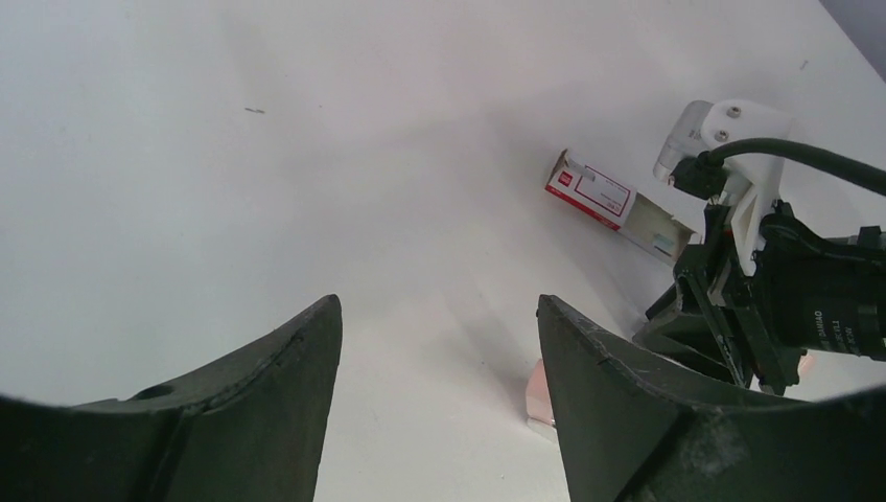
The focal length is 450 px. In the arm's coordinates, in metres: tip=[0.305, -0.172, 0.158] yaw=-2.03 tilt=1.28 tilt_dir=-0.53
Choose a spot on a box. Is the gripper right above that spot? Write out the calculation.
Box: pixel (582, 185)
Going straight down, the gripper lands at: (386, 369)
Offset right in the image ≈ 0.144 m
Offset up in the image ≈ 0.142 m
Image right, in the arm's axes = (cos(yaw), sin(yaw)) = (cos(-2.03), sin(-2.03)) = (-0.443, -0.896)
Image up, in the arm's axes = (-sin(yaw), cos(yaw)) = (0.896, -0.443)
Move = offset right · image right + offset up · image up = 0.144 · (-0.443, -0.896) + 0.142 · (0.896, -0.443) = (0.063, -0.192) m
New position = tip + move = (0.305, -0.172) + (0.063, -0.192) = (0.368, -0.364) m
Length of the move = √(0.063² + (-0.192)²) = 0.202 m
Lined up (within 0.02 m)? 0.202 ≥ 0.02, so no
